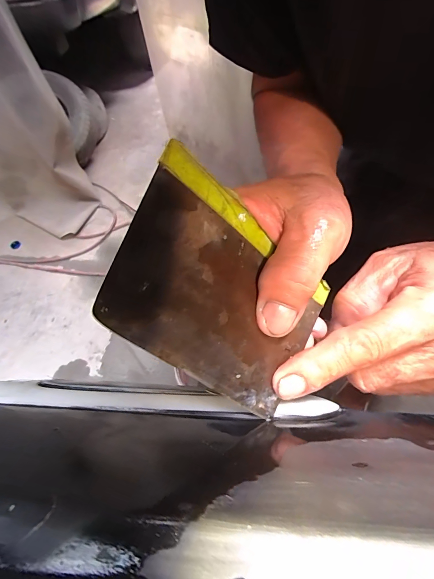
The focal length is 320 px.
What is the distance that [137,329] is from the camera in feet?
0.410

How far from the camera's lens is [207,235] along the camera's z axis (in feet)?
0.490

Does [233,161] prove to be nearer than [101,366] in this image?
No

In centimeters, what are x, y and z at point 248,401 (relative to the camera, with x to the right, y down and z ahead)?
(1.5, 5.4, 15.1)

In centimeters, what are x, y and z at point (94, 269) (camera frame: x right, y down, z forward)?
(-54.0, -8.8, 138.9)

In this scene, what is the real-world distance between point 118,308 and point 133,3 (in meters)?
2.633

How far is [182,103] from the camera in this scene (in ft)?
4.551

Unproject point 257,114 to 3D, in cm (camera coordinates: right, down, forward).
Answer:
(4.4, -19.2, 34.8)

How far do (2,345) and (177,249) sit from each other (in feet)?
4.419

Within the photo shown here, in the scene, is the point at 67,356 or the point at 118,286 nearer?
the point at 118,286

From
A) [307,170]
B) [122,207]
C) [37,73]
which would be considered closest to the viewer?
[307,170]

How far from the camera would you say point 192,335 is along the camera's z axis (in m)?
0.138

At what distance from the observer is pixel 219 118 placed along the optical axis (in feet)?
4.274

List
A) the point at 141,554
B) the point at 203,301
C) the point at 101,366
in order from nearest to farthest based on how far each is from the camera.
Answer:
the point at 141,554
the point at 203,301
the point at 101,366

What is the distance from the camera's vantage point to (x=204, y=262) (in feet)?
0.482

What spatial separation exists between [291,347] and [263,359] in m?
0.020

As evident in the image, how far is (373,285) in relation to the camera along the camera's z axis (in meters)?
0.180

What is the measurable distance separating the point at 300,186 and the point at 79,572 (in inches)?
6.94

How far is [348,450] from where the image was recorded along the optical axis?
12.2 centimetres

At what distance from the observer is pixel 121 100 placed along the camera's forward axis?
2218 millimetres

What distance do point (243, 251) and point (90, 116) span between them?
1.964 m

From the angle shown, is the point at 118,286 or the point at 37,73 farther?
the point at 37,73

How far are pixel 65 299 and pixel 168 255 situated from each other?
131.0 centimetres
